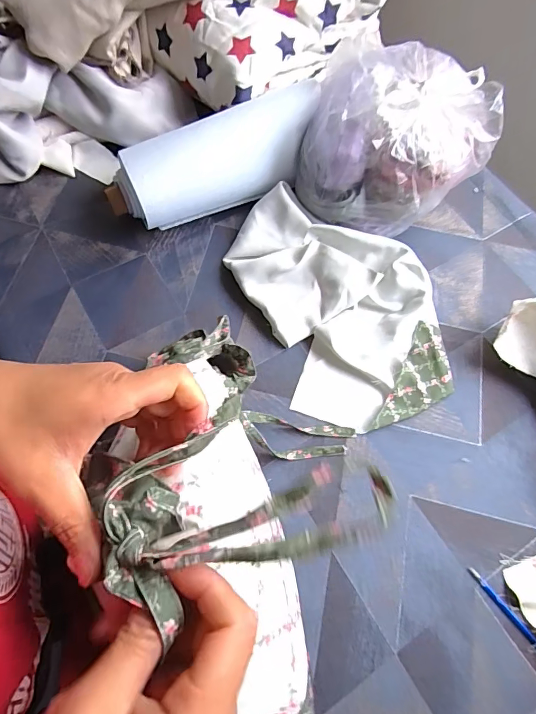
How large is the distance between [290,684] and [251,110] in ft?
2.243

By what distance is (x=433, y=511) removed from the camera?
554 millimetres

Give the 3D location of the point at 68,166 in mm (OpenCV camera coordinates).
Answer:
(-339, -325, 692)

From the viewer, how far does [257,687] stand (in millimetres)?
265

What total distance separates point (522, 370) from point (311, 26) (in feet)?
2.093

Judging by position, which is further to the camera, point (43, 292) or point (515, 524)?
point (43, 292)

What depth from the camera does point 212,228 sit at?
689 millimetres

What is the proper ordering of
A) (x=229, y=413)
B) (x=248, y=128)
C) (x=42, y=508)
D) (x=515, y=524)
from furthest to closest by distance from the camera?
1. (x=248, y=128)
2. (x=515, y=524)
3. (x=229, y=413)
4. (x=42, y=508)

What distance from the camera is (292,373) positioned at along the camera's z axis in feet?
1.984

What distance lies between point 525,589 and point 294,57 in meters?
0.854

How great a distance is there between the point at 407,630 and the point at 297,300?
43.0 centimetres

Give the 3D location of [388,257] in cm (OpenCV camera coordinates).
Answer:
(18.8, -15.7, 66.1)

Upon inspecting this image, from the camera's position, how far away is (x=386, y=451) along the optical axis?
1.886 ft

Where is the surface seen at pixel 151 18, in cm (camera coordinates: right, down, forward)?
(-19.1, -55.6, 66.1)

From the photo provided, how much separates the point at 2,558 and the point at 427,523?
476mm

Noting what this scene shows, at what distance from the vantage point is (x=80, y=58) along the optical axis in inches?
24.89

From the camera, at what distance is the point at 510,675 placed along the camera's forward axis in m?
0.499

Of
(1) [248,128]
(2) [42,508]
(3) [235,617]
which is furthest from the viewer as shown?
(1) [248,128]

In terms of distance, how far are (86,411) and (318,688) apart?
45.4 centimetres

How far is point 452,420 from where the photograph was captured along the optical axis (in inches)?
23.54

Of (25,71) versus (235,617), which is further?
(25,71)

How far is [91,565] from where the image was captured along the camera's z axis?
20.5 cm

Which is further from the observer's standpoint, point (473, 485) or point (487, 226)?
point (487, 226)
